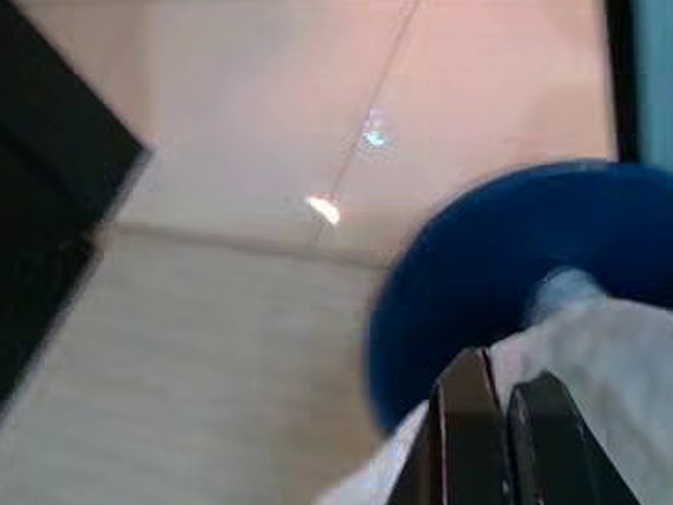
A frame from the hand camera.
Which one is less deep in the scene, the point at column 130, row 417 or the point at column 635, row 361?
point at column 635, row 361

What is the distance between the camera and the crumpled white tissue at column 649, row 418? (Unit: m) Round it. Just the number.
0.47

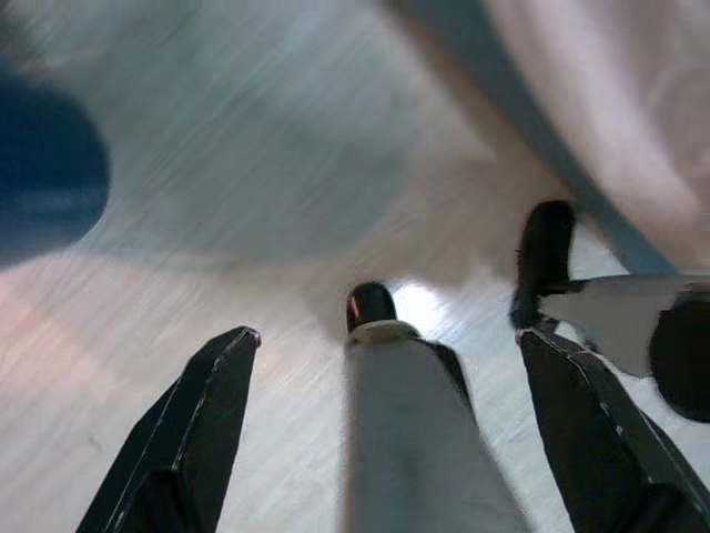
Which one is less deep in the scene, the point at column 242, row 405 or the point at column 36, row 34?
point at column 242, row 405

What is the distance between the camera and the wooden floor at column 223, row 132? (Unit: m) Round it. Just the number.
0.56

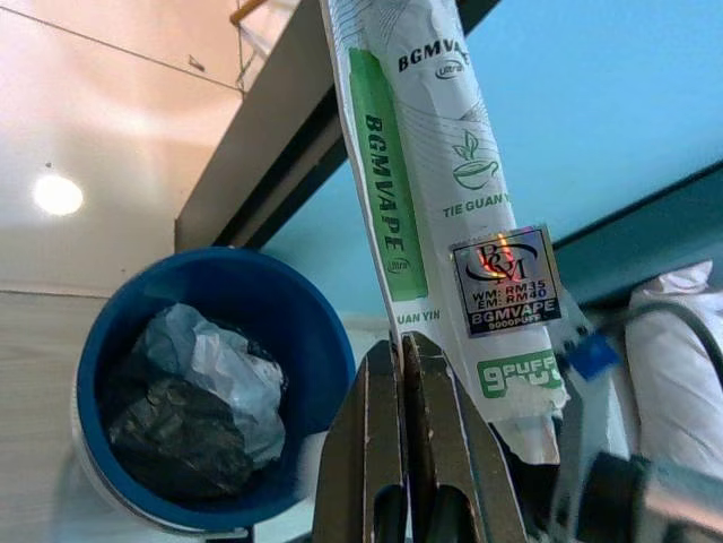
Which one is less deep in the scene, the point at column 619, row 118 or the packet at column 441, row 226?
packet at column 441, row 226

What is the distance between the camera and the point at column 671, row 278? (Unit: m) Round it. Just the number.
0.64

